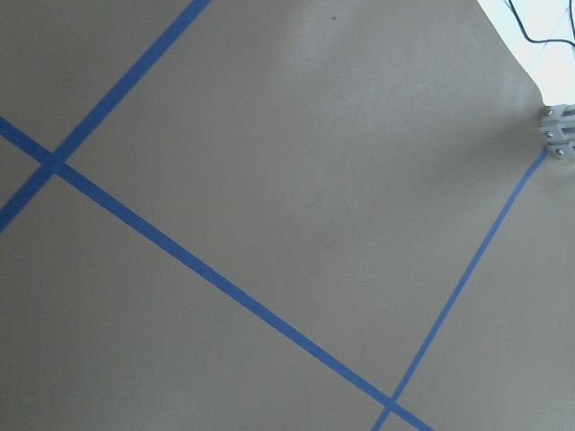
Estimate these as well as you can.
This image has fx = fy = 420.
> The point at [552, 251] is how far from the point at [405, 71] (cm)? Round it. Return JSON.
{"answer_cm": 33}
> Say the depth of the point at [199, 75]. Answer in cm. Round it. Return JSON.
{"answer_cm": 33}
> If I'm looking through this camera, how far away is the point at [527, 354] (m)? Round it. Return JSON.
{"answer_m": 0.54}
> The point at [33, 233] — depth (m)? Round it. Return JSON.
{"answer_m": 0.29}
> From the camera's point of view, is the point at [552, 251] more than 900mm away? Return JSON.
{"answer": false}
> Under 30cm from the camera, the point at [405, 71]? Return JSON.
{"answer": false}
